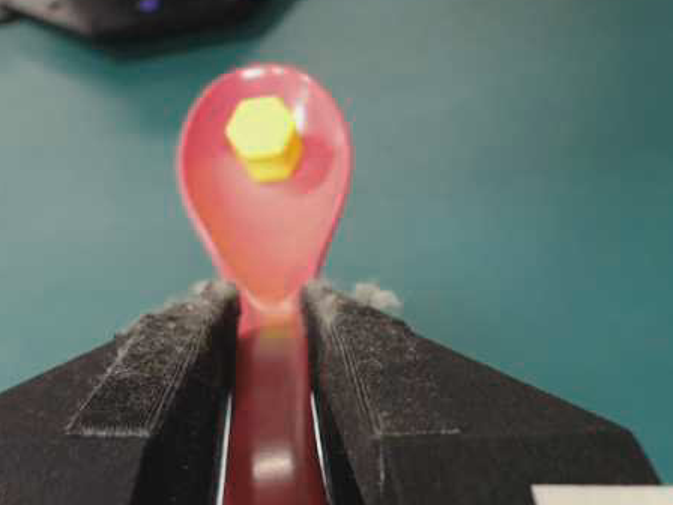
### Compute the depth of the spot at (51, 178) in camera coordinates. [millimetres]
555

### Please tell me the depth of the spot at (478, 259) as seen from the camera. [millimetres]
490

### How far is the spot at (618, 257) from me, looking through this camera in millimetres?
484

